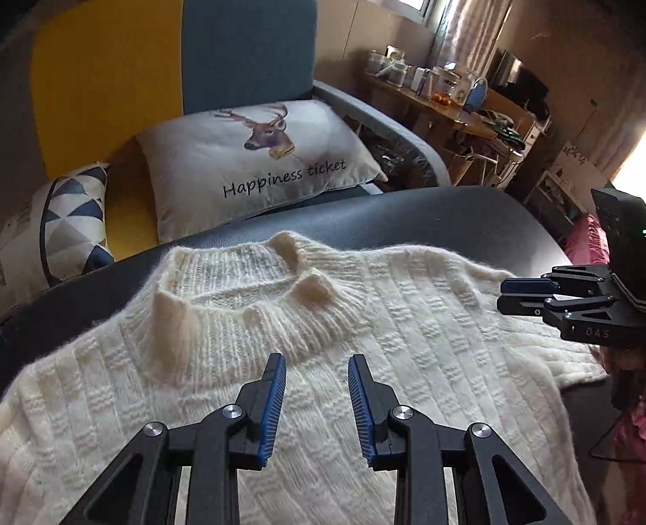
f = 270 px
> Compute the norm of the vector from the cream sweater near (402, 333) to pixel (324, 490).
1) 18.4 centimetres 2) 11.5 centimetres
2) 11.5 centimetres
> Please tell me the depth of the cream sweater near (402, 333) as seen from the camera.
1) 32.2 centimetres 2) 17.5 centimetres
2) 17.5 centimetres
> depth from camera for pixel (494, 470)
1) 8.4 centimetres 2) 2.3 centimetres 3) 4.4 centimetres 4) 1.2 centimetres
3) 4.4 centimetres
